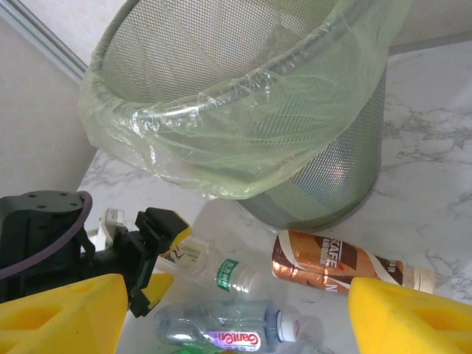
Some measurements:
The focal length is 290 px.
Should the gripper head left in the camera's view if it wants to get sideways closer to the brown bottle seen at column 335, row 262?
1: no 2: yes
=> 1
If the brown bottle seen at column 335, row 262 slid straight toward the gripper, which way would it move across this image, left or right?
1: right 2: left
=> 2
